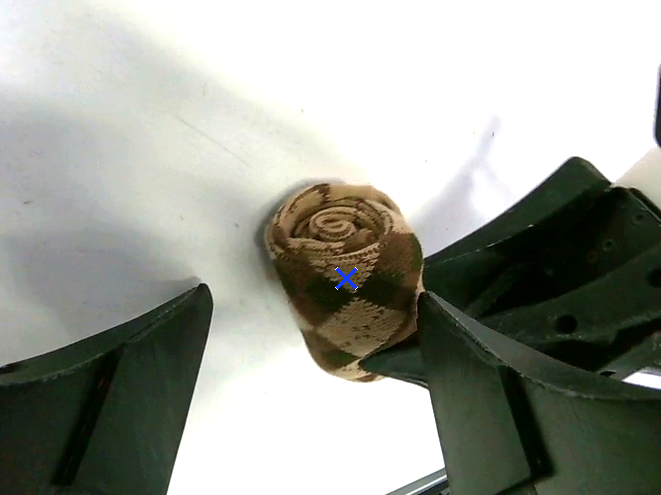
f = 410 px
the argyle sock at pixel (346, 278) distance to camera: 14 centimetres.
